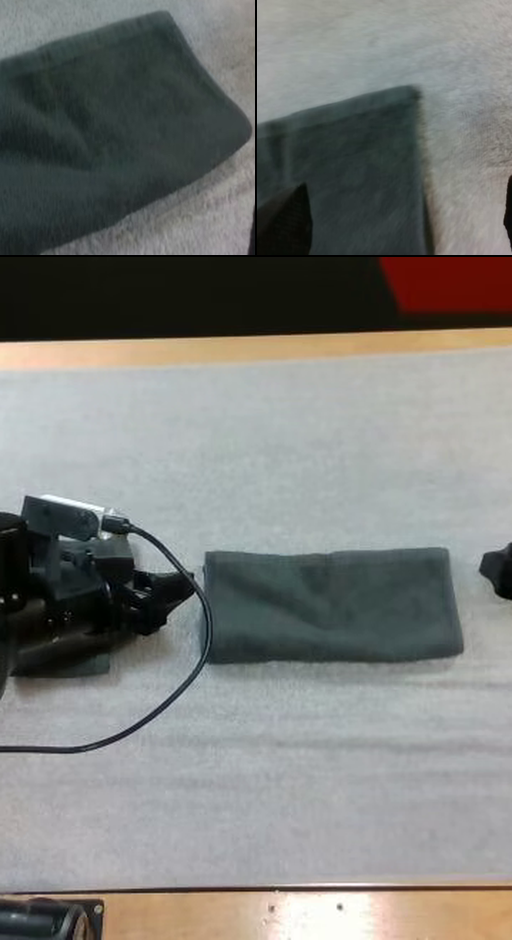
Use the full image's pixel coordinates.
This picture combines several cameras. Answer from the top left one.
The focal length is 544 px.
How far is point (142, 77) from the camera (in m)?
0.42
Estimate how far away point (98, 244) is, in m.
0.35
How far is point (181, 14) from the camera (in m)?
0.47
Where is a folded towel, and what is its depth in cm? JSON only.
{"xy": [52, 147], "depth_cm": 36.6}
